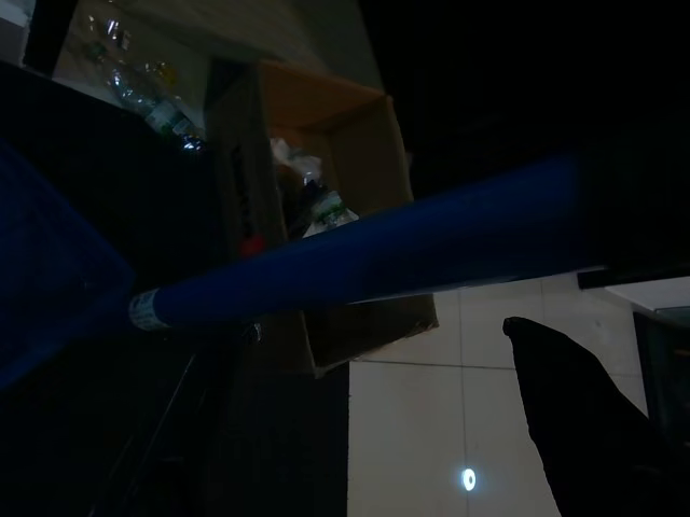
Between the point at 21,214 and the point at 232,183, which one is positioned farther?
the point at 232,183

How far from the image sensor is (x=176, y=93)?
0.598 m

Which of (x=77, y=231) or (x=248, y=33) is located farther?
(x=248, y=33)

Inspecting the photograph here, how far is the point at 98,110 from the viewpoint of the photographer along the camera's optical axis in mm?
527

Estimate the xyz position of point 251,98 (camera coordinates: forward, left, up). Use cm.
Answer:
(53.3, 11.3, 18.6)

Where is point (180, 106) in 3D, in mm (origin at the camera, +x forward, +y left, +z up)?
(600, 225, 199)

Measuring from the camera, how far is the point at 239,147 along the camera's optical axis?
0.560m

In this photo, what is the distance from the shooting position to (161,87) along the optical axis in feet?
1.902

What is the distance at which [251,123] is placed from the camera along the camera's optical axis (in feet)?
1.754

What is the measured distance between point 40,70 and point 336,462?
67.8 cm

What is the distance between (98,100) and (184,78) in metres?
0.127

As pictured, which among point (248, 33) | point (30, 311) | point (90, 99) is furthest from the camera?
point (248, 33)

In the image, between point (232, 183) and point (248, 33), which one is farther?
point (248, 33)

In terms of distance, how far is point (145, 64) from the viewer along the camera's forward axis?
0.572 meters

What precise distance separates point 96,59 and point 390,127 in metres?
0.414

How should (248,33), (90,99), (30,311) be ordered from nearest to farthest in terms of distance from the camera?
(30,311), (90,99), (248,33)

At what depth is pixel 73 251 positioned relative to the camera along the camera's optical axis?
47.9 cm

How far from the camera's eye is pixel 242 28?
2.315ft

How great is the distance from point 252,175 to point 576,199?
48.3cm

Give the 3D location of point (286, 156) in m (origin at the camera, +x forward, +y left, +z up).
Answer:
(0.685, 0.090, 0.147)

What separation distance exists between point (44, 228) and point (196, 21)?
380 millimetres

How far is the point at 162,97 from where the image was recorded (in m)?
0.569

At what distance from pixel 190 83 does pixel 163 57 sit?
45mm
